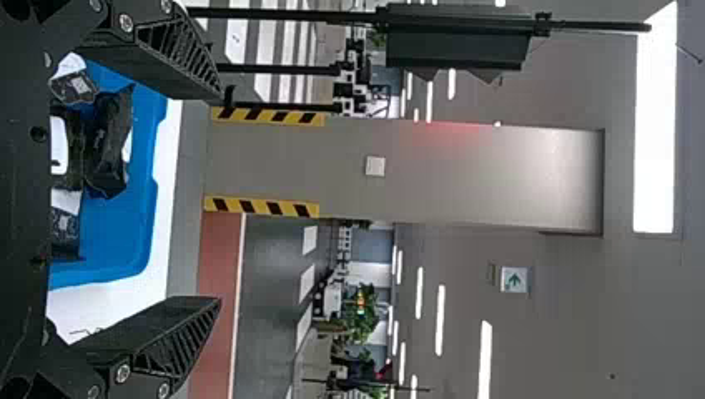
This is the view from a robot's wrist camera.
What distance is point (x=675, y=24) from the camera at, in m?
1.88 m

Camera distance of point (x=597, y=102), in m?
2.47 m

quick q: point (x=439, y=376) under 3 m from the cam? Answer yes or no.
no

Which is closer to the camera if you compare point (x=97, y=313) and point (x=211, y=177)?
point (x=97, y=313)

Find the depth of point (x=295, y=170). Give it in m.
2.42 m

